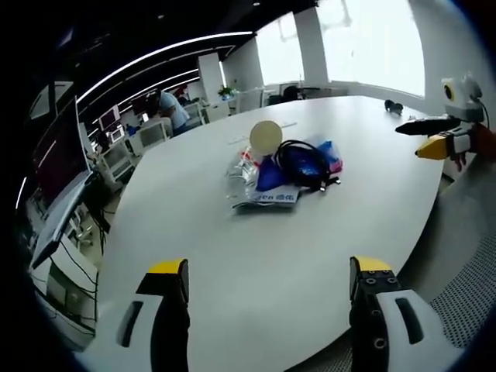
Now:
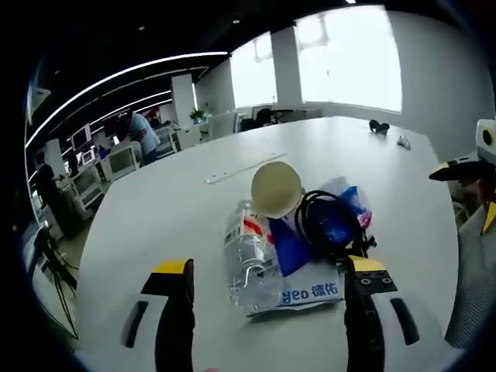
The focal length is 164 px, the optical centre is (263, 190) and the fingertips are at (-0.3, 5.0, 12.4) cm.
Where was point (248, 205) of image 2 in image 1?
[248, 149]
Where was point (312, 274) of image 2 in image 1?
[281, 190]
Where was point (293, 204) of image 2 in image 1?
[275, 148]
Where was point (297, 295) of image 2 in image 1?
[265, 197]
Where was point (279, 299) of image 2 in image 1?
[253, 197]
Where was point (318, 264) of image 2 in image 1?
[287, 186]
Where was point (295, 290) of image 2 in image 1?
[265, 195]
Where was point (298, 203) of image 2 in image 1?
[278, 147]
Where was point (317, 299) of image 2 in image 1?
[277, 201]
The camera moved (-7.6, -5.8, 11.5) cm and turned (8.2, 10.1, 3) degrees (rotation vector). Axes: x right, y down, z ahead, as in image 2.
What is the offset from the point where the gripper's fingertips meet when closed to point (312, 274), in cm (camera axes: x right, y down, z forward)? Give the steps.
Match in image 1: (281, 190)
Lens distortion: too large to triangulate
Depth by eye ≈ 16.7 cm
Right of the camera ≈ 5.7 cm
Down from the camera ≈ 9.7 cm
From the fingertips = (right, down, depth) − fingertips = (5.7, 9.7, 16.7) − (-0.3, 5.0, 12.4) = (6.0, 4.7, 4.3) cm
Between the fingers? no
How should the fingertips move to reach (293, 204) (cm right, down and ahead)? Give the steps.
Match in image 1: (275, 148)
Lens distortion: small
With the camera's turn undone = (275, 148) rotated by (-8.2, -10.1, -3) degrees = (244, 172)
Disparity in x = 244 − 293 = -49 px
Pixels from centre = 244 − 263 = -19 px
Depth = (focal length × move right − pixels from centre × move ahead) ÷ disparity = (164 × (-7.6) − (-19) × 11.5) ÷ (-49) = (-1246.4 − (-218.5)) ÷ (-49) = -1027.9 ÷ (-49) = 21.0 cm
Right of the camera = (x − centre x) × depth ÷ focal length = (293 − 263) × 21.0 ÷ 164 = 3.8 cm
Down from the camera = (y − centre y) × depth ÷ focal length = (204 − 190) × 21.0 ÷ 164 = 1.8 cm
From the fingertips = (right, down, depth) − fingertips = (3.8, 1.8, 21.0) − (-0.3, 5.0, 12.4) = (4.1, -3.2, 8.6) cm
Between the fingers? no
